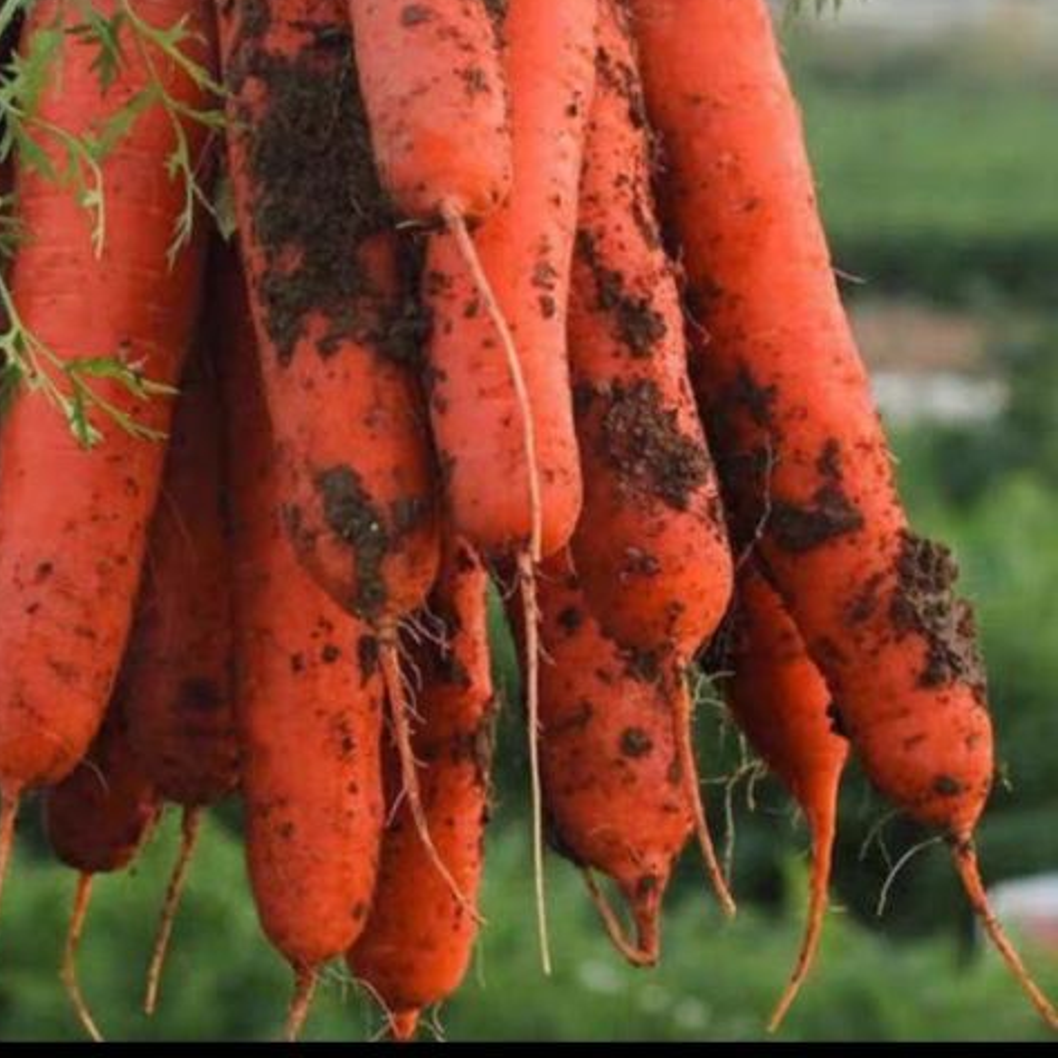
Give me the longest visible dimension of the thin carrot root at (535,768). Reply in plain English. 0.079 m or so.
